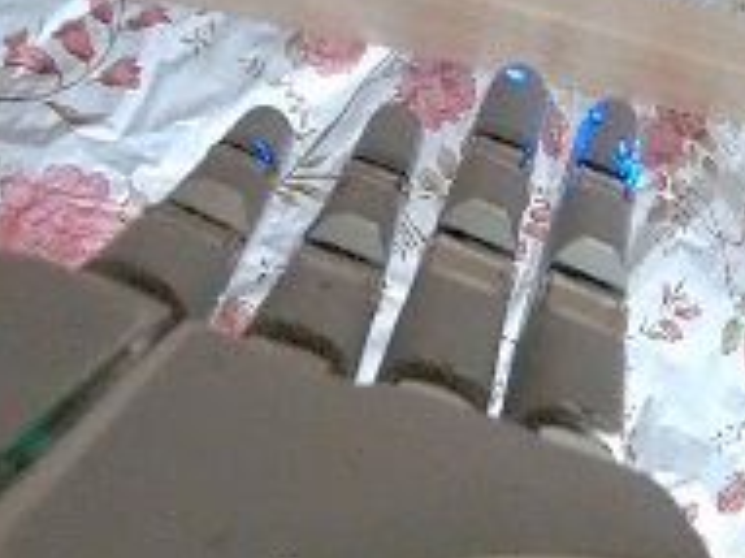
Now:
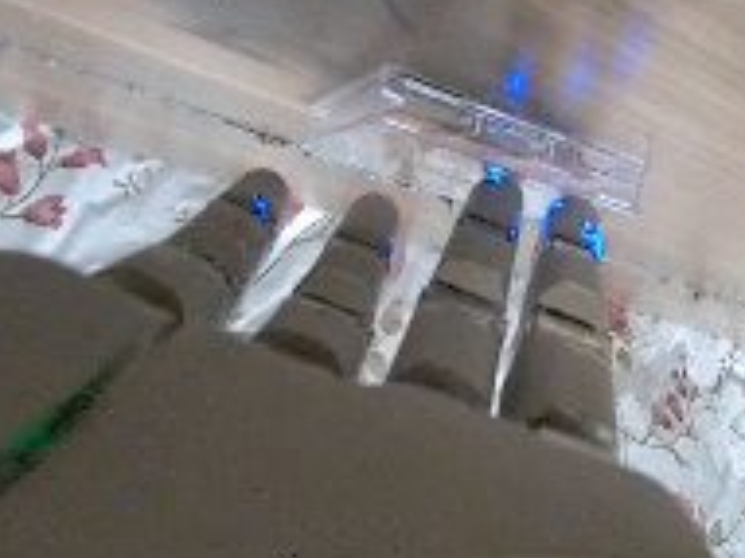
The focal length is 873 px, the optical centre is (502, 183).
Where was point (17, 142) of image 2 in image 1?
[84, 9]
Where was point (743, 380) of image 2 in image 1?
out of view
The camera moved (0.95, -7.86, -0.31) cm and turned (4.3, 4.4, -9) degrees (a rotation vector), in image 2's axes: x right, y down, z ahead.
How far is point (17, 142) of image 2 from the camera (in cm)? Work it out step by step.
In image 1: (84, 9)
Lens distortion: small, but non-square pixels can throw off triangulation
Depth: about 52.5 cm
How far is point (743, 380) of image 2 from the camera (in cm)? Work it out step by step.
In image 1: out of view, so can't triangulate
Depth: about 90.8 cm
